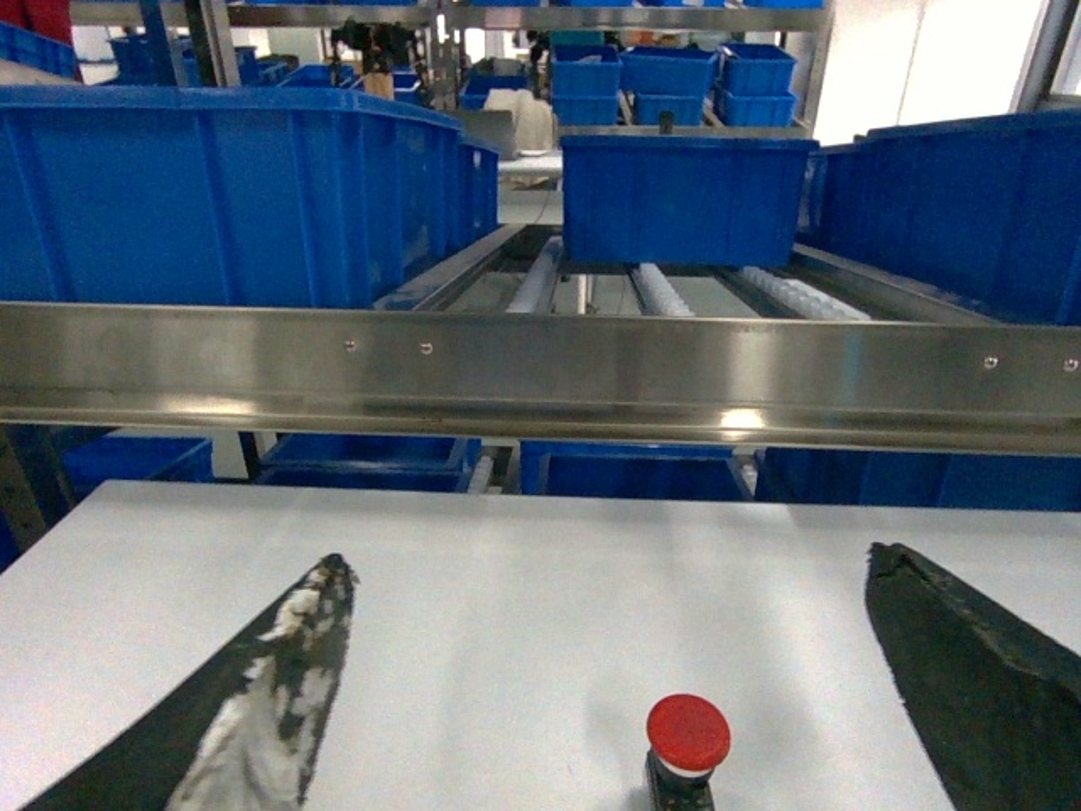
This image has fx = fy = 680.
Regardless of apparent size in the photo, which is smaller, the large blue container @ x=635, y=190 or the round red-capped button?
The round red-capped button
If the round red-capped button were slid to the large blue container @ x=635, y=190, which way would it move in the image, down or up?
Up
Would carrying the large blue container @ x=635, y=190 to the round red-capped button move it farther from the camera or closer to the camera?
Closer
